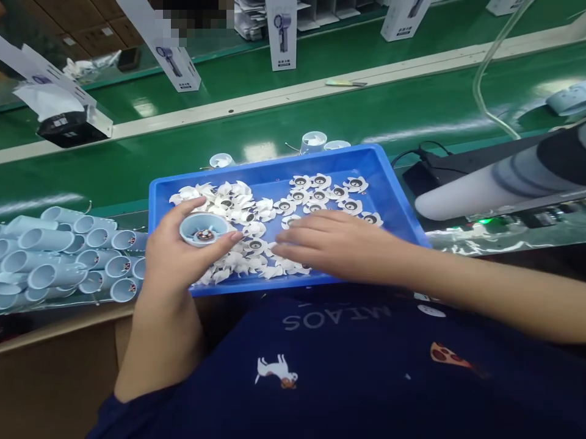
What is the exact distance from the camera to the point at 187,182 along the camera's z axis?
0.38 metres

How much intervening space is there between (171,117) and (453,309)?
0.80 m

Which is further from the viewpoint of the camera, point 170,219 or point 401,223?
point 401,223

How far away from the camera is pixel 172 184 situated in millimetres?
368

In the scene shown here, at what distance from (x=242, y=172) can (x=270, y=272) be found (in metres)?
0.26

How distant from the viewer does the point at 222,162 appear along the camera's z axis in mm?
428

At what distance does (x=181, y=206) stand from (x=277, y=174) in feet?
0.85

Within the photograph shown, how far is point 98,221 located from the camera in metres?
0.37

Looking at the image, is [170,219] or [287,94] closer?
[170,219]

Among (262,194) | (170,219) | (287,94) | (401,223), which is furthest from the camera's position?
(287,94)

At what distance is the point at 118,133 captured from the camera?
52.5 cm

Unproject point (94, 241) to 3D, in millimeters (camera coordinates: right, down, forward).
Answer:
(-417, 62, 347)

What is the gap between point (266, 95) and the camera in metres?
0.54

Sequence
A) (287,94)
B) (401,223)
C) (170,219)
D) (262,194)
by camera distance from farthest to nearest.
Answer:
(287,94)
(262,194)
(401,223)
(170,219)

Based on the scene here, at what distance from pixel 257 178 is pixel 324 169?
0.15m

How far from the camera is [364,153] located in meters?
0.38

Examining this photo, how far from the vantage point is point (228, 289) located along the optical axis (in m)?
0.29

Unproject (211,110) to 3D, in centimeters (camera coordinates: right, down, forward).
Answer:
(-23.3, -41.4, 52.6)

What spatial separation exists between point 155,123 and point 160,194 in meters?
0.38

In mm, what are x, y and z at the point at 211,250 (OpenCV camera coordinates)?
(-83, 41, 184)

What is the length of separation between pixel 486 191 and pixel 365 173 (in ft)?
0.71

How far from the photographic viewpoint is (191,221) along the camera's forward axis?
0.21 meters

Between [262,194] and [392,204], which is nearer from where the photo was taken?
[392,204]
